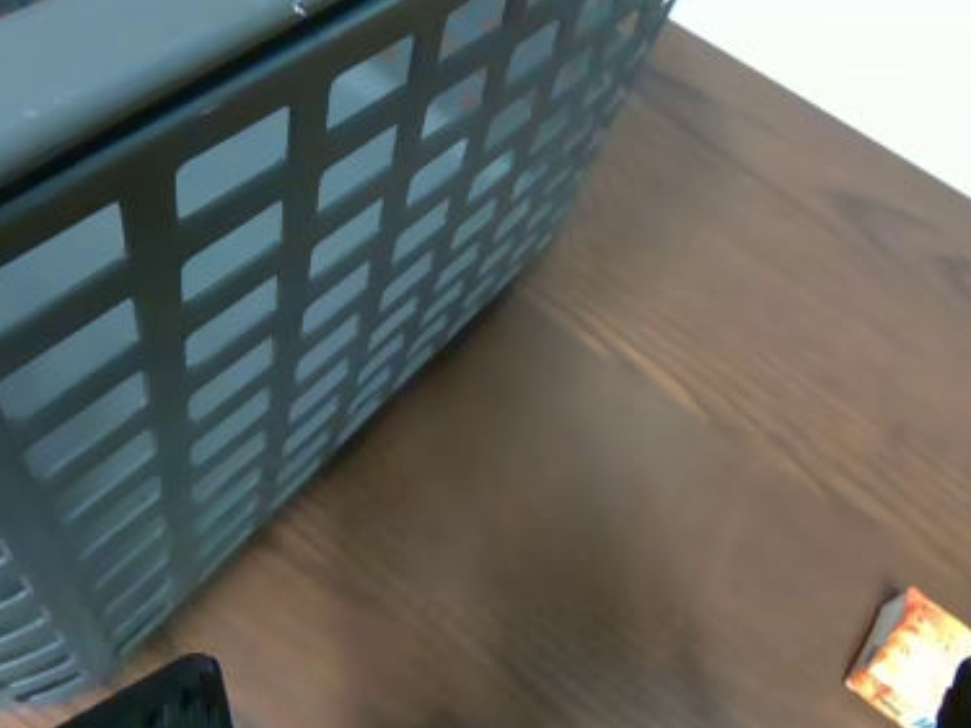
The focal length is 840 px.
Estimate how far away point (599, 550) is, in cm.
38.5
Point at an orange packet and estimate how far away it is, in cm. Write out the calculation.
Position in the image: (920, 641)
Edge pixels: (897, 721), (968, 628)
Size in the image = sqrt((968 - 897)^2 + (721 - 628)^2) = 117 px
True size ≈ 5.2 cm
Distance from the camera = focal length * true size / size in the image = 840 * 5.2 / 117 = 37.3 cm
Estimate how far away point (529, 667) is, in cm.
34.5
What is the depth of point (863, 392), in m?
0.489
